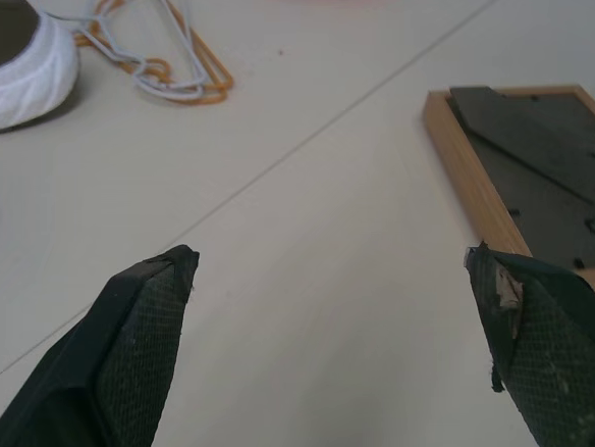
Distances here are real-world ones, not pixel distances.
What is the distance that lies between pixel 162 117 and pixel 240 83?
0.065 metres

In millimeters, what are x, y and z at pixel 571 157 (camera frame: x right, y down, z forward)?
(167, -40, 243)

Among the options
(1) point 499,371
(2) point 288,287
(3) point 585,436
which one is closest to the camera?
(3) point 585,436

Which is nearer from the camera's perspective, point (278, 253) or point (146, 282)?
point (146, 282)

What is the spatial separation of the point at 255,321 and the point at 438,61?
0.266 m

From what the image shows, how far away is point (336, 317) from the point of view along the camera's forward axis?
7.72 inches

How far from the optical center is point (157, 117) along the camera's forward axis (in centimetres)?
28.2

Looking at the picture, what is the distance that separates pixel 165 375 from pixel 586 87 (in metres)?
0.372

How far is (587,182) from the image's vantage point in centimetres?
23.3

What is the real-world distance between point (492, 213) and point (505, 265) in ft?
0.498

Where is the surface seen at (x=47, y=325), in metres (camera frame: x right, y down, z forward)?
(-0.126, 0.051, 0.199)

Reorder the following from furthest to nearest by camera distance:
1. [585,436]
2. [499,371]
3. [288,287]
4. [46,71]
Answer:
[46,71] > [288,287] > [499,371] > [585,436]

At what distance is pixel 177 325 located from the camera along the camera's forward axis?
9.2 centimetres

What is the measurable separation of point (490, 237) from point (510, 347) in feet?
0.503

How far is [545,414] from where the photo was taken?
0.229 feet

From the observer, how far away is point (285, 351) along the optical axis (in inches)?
7.30

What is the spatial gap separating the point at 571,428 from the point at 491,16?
1.382 feet

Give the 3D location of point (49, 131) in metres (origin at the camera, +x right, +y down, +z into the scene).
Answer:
(-0.171, -0.064, 0.273)

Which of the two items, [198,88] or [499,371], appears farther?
[198,88]

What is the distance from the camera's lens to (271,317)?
197 mm

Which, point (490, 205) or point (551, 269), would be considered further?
point (490, 205)

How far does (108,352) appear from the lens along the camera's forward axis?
6.0 cm

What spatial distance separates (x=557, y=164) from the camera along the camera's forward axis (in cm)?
24.0
